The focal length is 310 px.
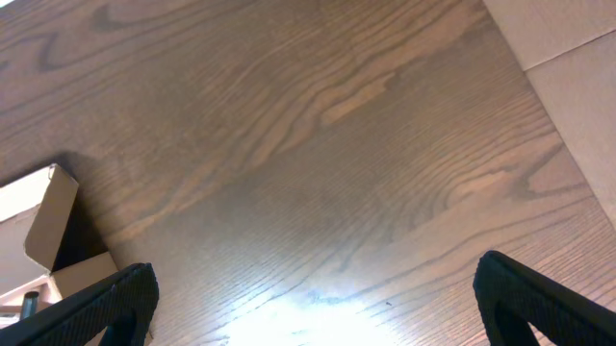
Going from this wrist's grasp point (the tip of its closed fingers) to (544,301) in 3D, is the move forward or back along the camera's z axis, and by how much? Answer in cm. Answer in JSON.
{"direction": "back", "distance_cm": 2.7}

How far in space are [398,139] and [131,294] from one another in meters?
0.384

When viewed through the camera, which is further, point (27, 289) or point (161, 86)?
point (161, 86)

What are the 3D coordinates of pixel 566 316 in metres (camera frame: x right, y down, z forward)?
(0.053, 0.029, 0.063)

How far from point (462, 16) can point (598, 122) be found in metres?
0.236

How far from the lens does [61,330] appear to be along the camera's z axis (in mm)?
60

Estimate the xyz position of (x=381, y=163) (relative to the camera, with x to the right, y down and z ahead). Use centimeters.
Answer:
(10.2, -1.1, 41.8)

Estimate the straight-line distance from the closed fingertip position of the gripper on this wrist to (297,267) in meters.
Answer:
0.335

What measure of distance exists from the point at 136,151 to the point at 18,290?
0.189m

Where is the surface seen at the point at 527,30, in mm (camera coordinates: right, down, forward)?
(303, -193, 421)

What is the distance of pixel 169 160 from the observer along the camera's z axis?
41.3cm

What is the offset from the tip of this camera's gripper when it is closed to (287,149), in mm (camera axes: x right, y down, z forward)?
(-23, -64, 320)

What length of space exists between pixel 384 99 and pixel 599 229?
0.346 meters

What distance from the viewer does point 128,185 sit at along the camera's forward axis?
41.2cm

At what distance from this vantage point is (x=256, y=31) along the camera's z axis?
1.356ft

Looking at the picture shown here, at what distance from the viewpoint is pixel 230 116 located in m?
0.413

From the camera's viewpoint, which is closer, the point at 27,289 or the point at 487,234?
the point at 27,289

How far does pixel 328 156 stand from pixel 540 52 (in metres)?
0.323

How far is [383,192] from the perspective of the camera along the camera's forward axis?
41.8 centimetres

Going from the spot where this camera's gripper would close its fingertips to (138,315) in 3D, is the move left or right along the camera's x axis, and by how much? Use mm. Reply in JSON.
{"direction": "left", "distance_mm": 46}

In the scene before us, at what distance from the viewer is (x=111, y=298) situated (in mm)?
74

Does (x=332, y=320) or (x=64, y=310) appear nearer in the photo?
(x=64, y=310)

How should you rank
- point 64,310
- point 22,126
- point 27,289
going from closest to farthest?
point 64,310, point 27,289, point 22,126

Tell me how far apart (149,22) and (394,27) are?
32.6 cm

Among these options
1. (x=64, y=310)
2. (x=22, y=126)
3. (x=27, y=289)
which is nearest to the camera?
(x=64, y=310)

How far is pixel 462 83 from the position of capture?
0.419 metres

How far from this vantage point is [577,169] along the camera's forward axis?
424 millimetres
